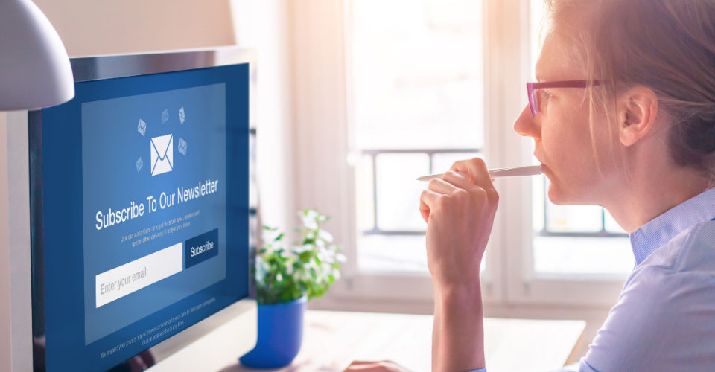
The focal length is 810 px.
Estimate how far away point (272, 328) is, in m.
1.730
